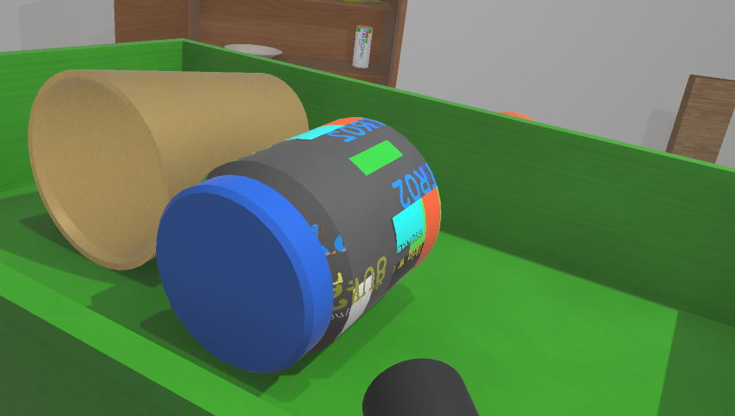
Ranking the jar @ (296, 241) and the spot at (660, 107) by depth, the farther comes out as the spot at (660, 107).
The camera's distance to the cup @ (116, 156) comes out to 31.4 cm.
The distance between the lens and the spot at (309, 381) is 22.3 cm.
Measured point to point, the jar @ (296, 241) and the cup @ (116, 156) are 16.6 cm apart.
The scene depth at the spot at (290, 95) is 33.5 cm.
